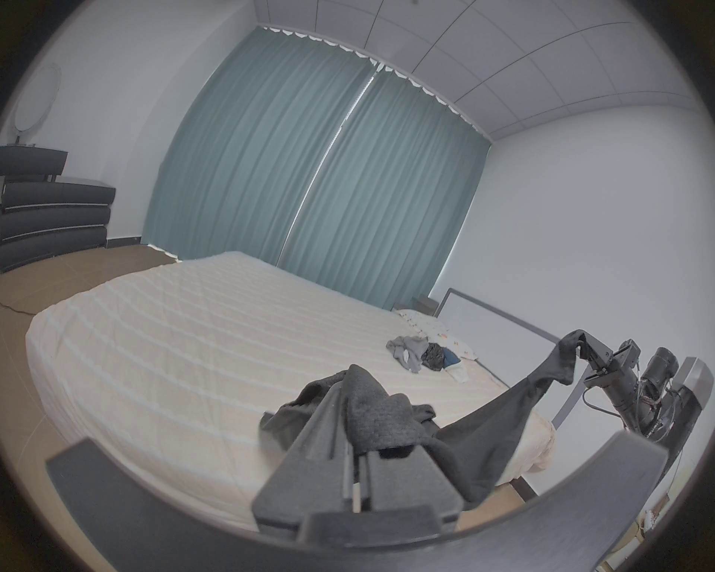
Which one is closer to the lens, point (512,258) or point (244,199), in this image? Looks like point (512,258).
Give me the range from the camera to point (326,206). Somewhere near 1.71 metres.
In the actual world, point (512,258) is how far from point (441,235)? ~0.87 metres
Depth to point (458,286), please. Point (458,286) sits about 1.82 metres away.
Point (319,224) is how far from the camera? The camera is 1.74 metres from point (319,224).
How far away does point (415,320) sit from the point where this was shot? It's about 1.58 metres away.
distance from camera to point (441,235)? Maybe 2.04 metres.
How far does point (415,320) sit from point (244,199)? Around 1.87 metres.
